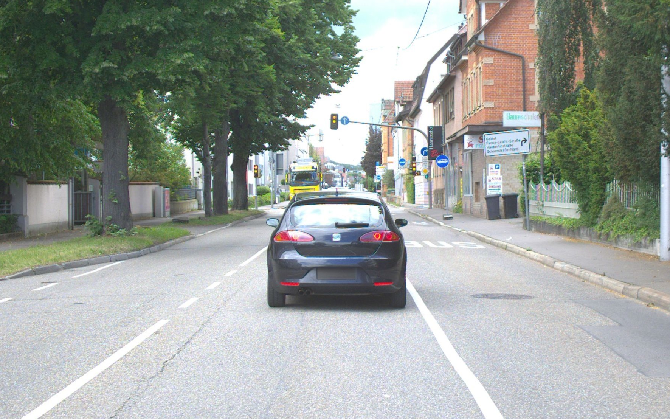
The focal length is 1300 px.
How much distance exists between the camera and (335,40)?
7158 cm

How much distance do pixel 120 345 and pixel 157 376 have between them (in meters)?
2.50

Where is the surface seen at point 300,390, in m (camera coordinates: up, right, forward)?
(-1.35, -0.26, 9.78)

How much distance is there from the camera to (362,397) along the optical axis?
9481mm

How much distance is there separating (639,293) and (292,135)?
5699cm

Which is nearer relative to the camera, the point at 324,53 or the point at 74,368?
the point at 74,368

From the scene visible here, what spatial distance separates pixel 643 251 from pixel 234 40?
1183 centimetres

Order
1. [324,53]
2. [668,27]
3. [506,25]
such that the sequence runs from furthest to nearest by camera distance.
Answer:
[324,53]
[506,25]
[668,27]

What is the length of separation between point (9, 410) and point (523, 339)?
577 centimetres

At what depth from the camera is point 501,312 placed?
15975mm

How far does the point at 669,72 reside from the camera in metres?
22.5

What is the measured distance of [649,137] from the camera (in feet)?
77.7

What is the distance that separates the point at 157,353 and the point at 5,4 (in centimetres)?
2163

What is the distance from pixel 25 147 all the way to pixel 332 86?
113 feet

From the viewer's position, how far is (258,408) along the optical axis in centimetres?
902

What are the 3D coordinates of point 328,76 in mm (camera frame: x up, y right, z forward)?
(7292, -380, 71504)

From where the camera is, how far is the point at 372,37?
76249 millimetres

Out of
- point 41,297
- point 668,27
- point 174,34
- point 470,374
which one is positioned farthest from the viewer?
point 174,34

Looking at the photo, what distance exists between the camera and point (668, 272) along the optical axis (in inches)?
823

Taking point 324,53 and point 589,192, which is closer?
point 589,192

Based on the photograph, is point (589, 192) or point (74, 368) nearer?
point (74, 368)

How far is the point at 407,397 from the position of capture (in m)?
9.48

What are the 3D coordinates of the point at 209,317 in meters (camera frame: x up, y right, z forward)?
(-1.28, -1.50, 15.53)
